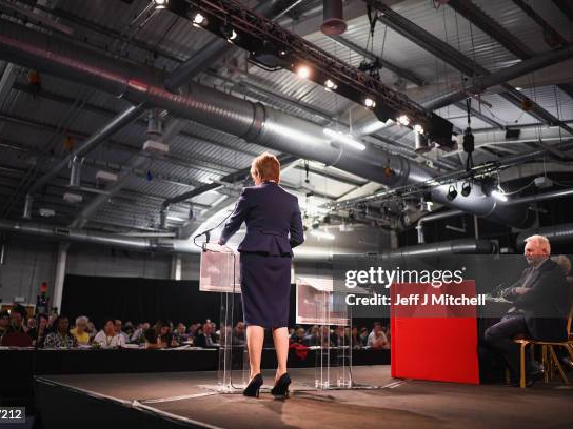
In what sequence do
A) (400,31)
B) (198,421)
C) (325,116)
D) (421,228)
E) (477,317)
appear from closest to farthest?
(198,421) < (477,317) < (400,31) < (325,116) < (421,228)

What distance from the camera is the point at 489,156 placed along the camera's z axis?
1222 cm

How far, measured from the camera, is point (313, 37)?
7.06 m

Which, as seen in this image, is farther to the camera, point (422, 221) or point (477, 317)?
point (422, 221)

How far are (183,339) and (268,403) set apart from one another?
9.26 meters

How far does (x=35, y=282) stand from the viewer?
15.4 metres

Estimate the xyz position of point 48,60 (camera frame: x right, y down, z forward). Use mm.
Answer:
(-2612, -1696, 5180)

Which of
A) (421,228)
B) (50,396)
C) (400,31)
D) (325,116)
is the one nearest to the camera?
(50,396)

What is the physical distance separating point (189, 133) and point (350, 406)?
8.14 meters

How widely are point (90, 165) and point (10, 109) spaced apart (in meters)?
2.52

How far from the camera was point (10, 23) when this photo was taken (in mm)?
4992

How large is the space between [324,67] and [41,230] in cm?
985

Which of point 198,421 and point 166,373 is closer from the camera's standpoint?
point 198,421

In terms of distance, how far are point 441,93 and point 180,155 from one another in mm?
5828

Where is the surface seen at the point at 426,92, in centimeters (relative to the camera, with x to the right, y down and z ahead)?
(226, -199, 780)

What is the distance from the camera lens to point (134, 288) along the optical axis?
15158 mm

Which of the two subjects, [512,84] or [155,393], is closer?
[155,393]

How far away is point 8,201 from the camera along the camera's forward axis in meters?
13.4

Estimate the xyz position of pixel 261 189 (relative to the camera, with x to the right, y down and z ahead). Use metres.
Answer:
(-0.15, -0.14, 2.79)

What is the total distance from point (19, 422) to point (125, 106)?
625cm

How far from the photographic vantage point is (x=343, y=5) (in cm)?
567

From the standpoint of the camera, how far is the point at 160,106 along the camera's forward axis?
6.17 meters

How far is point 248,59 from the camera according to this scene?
221 inches
